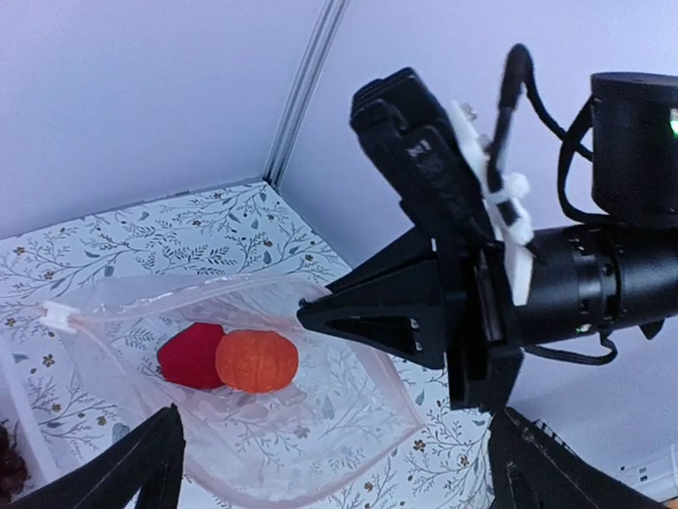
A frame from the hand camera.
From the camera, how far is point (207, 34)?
Looks like 0.450 m.
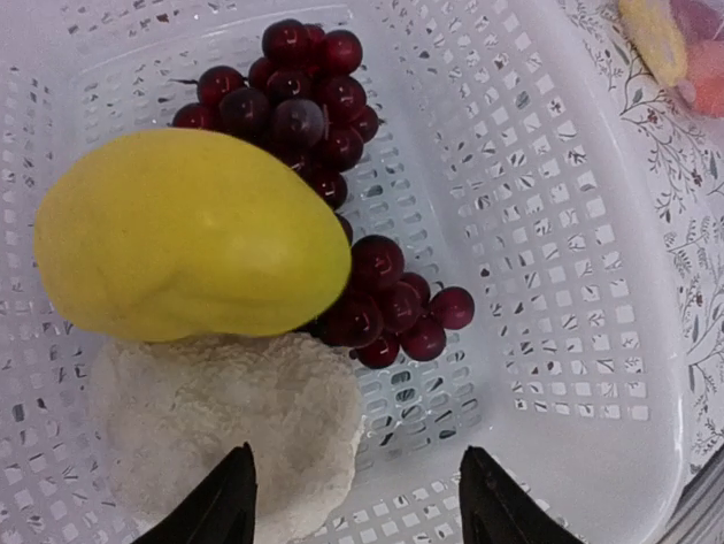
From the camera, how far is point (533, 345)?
Looks like 0.177 m.
